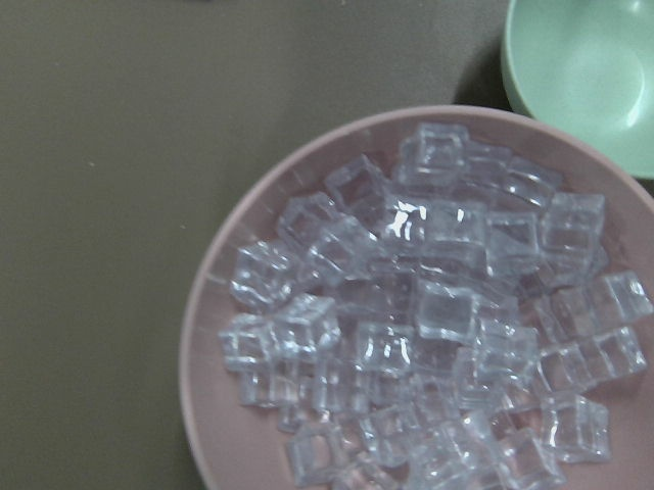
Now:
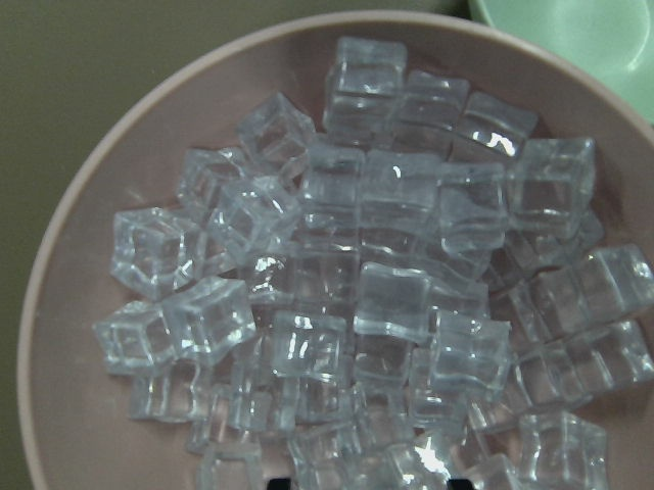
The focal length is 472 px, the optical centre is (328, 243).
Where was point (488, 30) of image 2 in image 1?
[531, 120]
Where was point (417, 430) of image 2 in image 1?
[462, 410]
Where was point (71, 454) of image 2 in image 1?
[212, 432]
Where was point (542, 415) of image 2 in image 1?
[558, 398]
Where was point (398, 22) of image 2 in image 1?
[464, 113]
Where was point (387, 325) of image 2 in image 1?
[443, 330]
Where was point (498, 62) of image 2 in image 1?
[536, 141]
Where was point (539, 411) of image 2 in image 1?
[556, 395]
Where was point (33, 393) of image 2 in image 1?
[190, 387]
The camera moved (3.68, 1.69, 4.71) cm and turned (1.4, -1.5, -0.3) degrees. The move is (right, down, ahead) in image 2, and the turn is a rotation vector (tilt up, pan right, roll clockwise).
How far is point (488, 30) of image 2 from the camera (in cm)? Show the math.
Same point in image 1: (531, 120)
Lens distortion: small
With the camera's turn undone = (531, 120) rotated by (-1.4, 1.5, 0.3) degrees = (545, 132)
Parallax in y = 132 - 30 = 102 px
Pixels from centre = 132 - 243 = -111 px
Depth = (focal length * move down - pixels from centre * move ahead) / parallax = (472 * 1.69 - (-111) * 4.71) / 102 = (797.68 - (-522.81)) / 102 = 1320.49 / 102 = 12.9 cm
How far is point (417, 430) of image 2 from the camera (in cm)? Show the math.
Same point in image 1: (462, 410)
Lens distortion: small
With the camera's turn undone = (462, 410) rotated by (-1.4, 1.5, 0.3) degrees = (476, 425)
Parallax in x = 476 - 417 = 59 px
Pixels from centre = 476 - 328 = 148 px
Depth = (focal length * move right - pixels from centre * move ahead) / parallax = (472 * 3.68 - 148 * 4.71) / 59 = (1736.96 - 697.08) / 59 = 1039.88 / 59 = 17.6 cm
